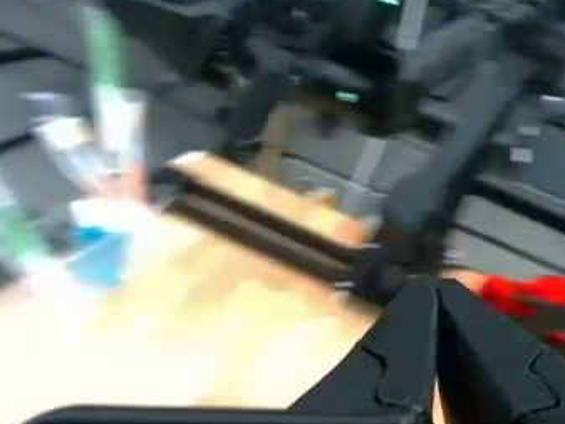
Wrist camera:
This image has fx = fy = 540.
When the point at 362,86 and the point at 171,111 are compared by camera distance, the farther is the point at 171,111.
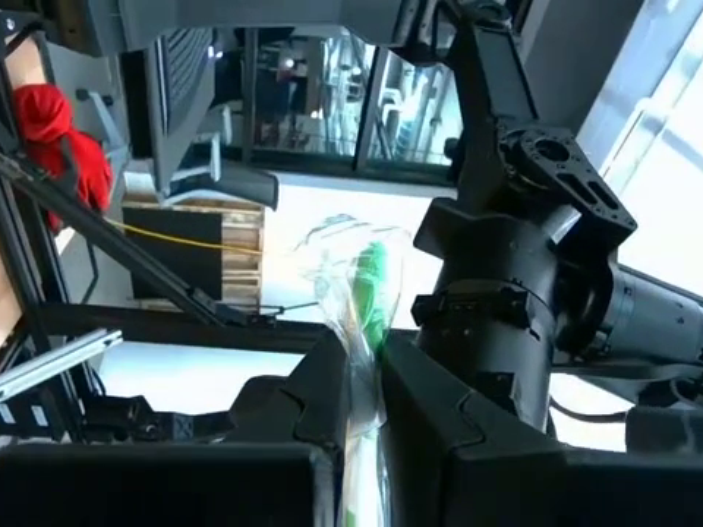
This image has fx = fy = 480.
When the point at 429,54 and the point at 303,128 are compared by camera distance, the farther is the point at 303,128.
